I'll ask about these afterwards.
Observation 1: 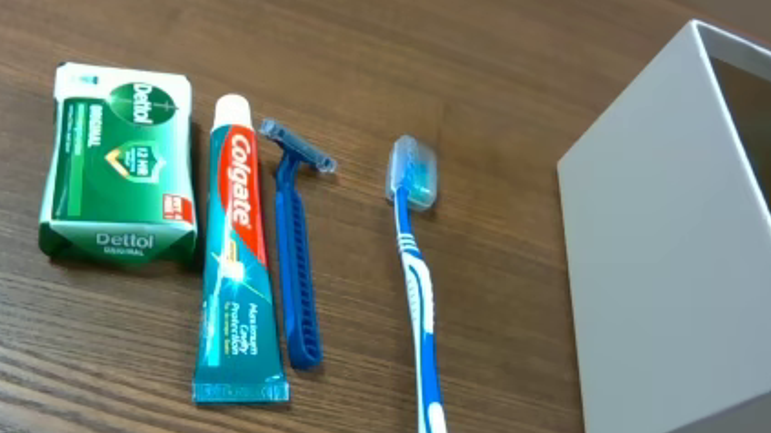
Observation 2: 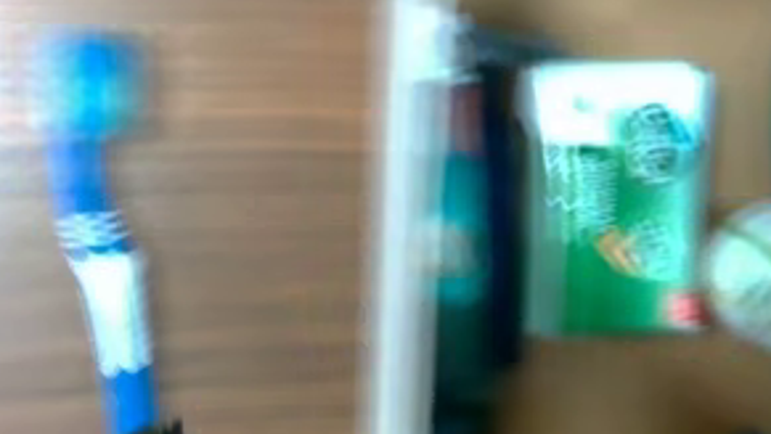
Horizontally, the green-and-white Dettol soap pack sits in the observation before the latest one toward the left.
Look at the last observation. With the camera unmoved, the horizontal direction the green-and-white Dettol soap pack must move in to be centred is left.
